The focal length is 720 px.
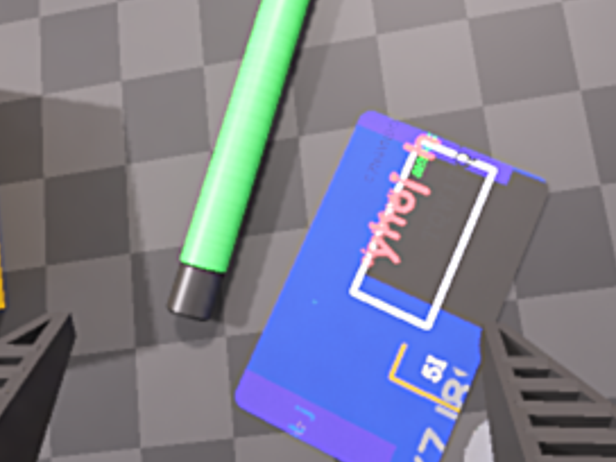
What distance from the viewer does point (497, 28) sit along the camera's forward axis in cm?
19.2

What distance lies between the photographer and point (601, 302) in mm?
179

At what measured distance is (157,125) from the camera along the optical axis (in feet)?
0.69

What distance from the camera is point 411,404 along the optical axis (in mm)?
186

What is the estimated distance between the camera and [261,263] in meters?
0.20

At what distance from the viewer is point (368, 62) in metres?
0.20

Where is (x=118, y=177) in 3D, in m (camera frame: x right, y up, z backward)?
(-0.055, 0.016, -0.211)

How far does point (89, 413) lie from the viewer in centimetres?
20.5

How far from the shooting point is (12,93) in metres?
0.22

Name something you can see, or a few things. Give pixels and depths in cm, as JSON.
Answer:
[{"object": "marker", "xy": [250, 112], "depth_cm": 19.2}, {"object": "card", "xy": [392, 300], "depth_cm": 19.0}]
